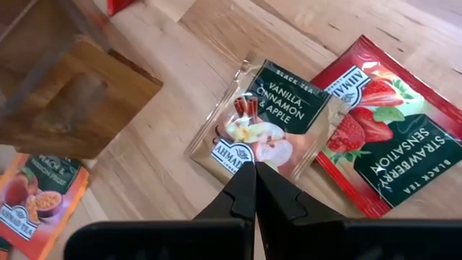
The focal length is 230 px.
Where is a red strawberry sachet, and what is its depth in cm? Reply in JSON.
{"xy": [393, 148], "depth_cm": 11.2}
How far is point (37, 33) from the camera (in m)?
0.158
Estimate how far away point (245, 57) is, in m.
0.153
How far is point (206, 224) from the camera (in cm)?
3.5
